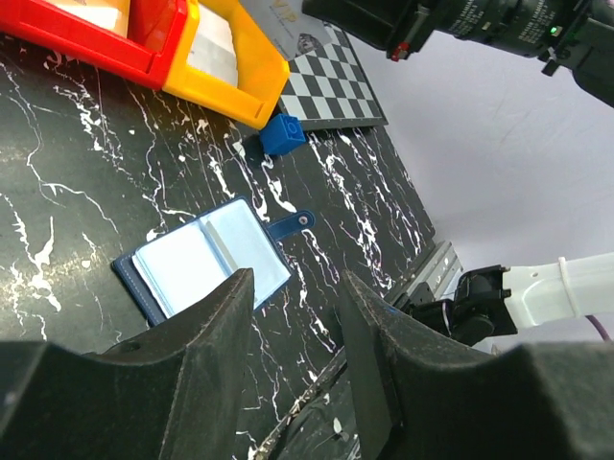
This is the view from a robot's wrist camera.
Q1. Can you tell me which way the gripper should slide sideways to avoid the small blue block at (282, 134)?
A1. right

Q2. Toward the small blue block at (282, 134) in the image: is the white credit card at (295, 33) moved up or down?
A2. down

